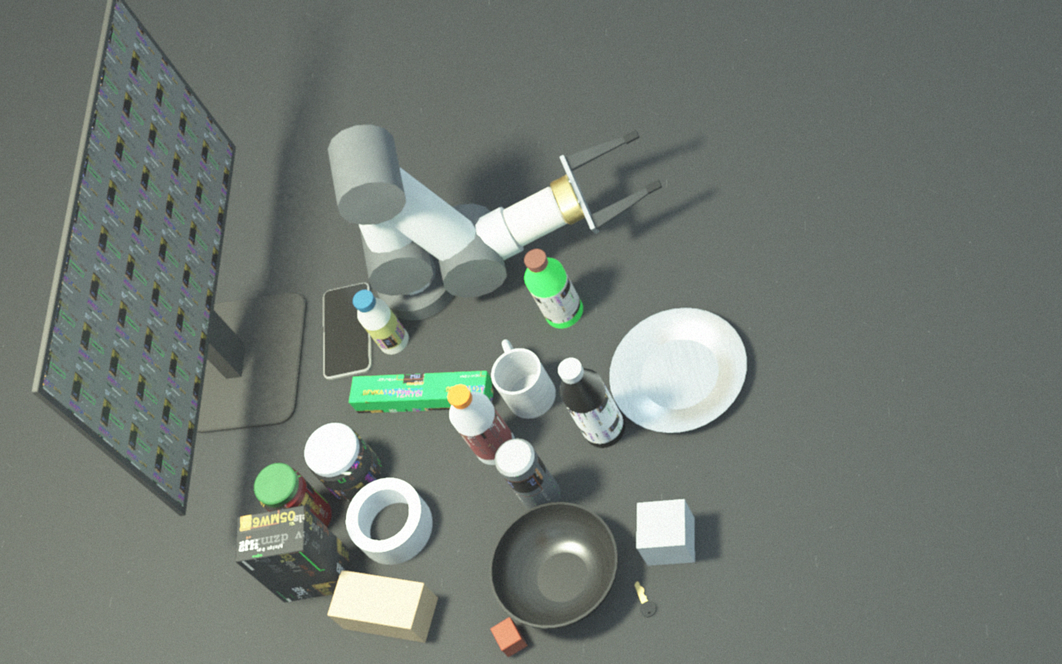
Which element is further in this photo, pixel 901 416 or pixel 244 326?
pixel 244 326

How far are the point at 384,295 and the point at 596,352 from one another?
33.5 cm

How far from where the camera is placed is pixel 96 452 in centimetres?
250.4

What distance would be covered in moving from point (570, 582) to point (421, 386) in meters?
0.367

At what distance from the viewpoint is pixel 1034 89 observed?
2336 millimetres

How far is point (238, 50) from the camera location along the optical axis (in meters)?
2.827

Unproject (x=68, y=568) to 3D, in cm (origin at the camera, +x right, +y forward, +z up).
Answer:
(-67.0, 241.8, -34.3)

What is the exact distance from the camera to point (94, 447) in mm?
2510

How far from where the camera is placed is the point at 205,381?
249.7cm

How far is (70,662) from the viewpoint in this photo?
2.340 metres

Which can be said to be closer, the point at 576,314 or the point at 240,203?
the point at 576,314

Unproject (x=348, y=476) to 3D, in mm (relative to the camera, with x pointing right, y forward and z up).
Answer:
(-249, 2269, -196)

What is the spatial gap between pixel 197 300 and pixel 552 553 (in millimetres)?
619

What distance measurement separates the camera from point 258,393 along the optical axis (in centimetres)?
245.8

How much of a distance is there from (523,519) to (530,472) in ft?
0.291

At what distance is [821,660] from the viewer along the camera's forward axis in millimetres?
2033

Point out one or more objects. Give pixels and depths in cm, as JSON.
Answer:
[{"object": "bowl", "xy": [553, 565], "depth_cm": 219.3}, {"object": "block", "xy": [509, 637], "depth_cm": 213.5}]
